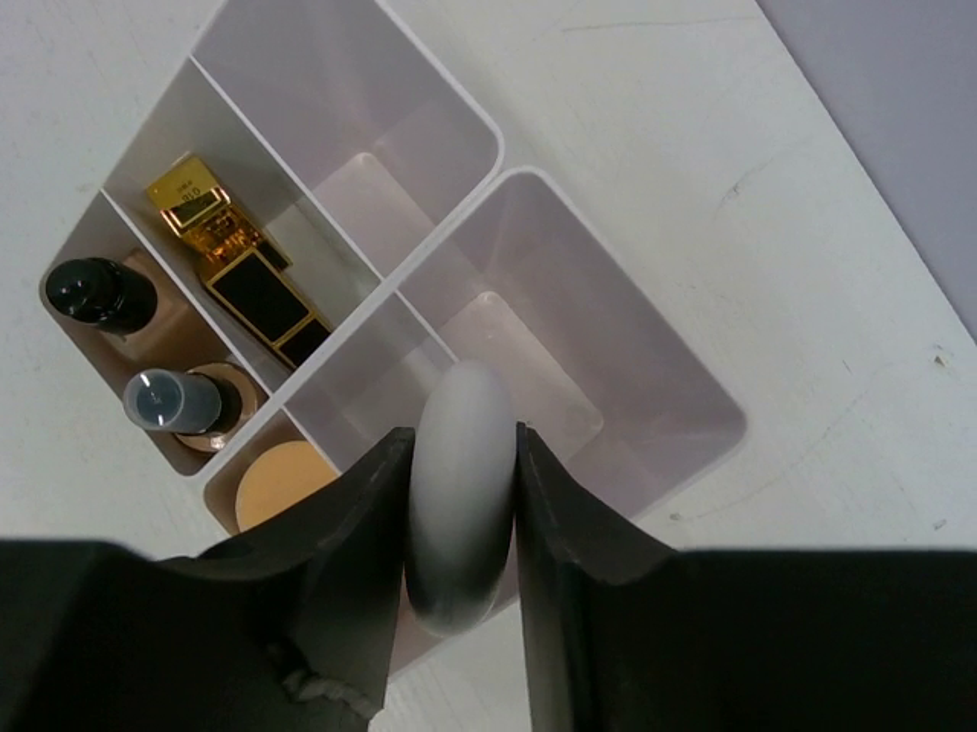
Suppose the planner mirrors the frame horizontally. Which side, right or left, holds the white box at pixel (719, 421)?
left
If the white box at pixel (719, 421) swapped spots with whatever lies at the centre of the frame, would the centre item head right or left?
right
